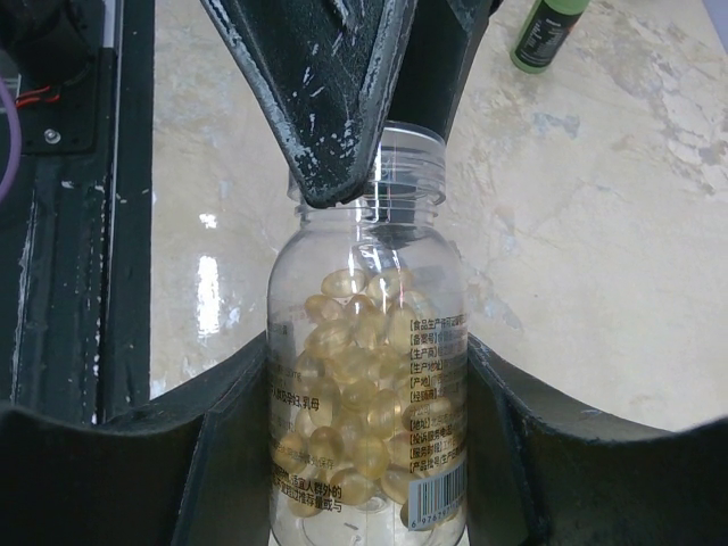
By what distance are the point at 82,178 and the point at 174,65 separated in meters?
0.157

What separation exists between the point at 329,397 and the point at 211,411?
25 millimetres

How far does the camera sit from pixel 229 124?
0.460 m

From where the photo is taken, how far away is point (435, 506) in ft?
0.317

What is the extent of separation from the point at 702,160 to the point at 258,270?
0.511m

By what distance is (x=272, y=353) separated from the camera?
0.346ft

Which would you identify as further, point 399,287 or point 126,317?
point 126,317

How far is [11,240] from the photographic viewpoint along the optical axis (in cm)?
39.3

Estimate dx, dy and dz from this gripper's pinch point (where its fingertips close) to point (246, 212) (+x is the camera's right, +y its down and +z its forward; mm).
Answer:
(-121, -83, 283)

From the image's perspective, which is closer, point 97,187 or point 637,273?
point 97,187

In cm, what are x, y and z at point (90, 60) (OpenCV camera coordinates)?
(-29.0, -22.5, 45.3)

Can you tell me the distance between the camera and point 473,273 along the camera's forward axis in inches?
17.16

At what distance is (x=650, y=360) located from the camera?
42.7 cm

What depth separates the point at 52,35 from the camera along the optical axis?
15.69 inches

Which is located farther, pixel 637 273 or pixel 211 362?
pixel 637 273

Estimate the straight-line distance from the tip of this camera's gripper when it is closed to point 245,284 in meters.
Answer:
0.286

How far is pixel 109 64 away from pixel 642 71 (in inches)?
24.10

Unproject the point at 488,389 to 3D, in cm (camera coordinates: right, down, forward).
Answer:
(2.5, 2.4, 9.7)

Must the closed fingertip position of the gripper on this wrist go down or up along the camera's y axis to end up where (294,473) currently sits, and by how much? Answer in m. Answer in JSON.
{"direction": "down", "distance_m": 0.024}

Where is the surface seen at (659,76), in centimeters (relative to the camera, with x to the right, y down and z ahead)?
(35.1, -24.9, 54.3)

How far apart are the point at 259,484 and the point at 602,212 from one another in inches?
18.60

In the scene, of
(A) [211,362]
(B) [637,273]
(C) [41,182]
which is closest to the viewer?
(A) [211,362]

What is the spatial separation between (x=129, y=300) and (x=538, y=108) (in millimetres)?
472

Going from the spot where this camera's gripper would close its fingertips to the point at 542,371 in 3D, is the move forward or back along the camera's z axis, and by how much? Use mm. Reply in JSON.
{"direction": "forward", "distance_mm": 263}

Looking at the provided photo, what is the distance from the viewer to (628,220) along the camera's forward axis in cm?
47.4

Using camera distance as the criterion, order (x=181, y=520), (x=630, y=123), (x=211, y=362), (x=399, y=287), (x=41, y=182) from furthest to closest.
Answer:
(x=630, y=123), (x=41, y=182), (x=211, y=362), (x=399, y=287), (x=181, y=520)

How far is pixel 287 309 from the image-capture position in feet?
0.319
